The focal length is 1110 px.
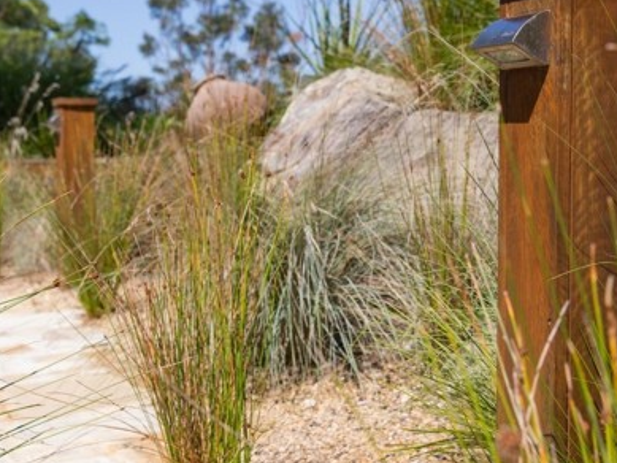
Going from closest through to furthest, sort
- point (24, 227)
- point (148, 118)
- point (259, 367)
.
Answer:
point (259, 367), point (24, 227), point (148, 118)

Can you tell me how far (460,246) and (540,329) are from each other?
992 mm

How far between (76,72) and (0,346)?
7.49 metres

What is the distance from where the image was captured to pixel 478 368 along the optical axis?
2.43m

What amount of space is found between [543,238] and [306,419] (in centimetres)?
139

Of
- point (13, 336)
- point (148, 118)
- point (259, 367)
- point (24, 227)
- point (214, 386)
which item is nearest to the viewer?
point (214, 386)

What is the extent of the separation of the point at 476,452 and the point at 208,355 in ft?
2.01

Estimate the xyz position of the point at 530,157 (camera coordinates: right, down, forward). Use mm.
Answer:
(395, -131, 2007)

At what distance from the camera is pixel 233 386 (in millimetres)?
2421

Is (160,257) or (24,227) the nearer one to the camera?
(160,257)

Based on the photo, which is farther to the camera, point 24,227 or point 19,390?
point 24,227

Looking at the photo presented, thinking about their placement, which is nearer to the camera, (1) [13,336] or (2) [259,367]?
(2) [259,367]

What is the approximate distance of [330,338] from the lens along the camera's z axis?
11.7 ft

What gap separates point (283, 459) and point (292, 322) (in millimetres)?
740

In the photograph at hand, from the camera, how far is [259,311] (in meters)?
3.43

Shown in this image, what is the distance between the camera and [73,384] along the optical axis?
3848mm

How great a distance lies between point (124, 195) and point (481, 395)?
3.09 metres

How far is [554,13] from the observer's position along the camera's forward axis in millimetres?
1960

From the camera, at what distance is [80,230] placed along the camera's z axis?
16.7 feet

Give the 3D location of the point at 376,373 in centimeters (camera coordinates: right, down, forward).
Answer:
(21, 44, 347)

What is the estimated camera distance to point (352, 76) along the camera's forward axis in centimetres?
571

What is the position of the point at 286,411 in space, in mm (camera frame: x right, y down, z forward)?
(-66, 533, 3295)

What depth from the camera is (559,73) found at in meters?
1.96
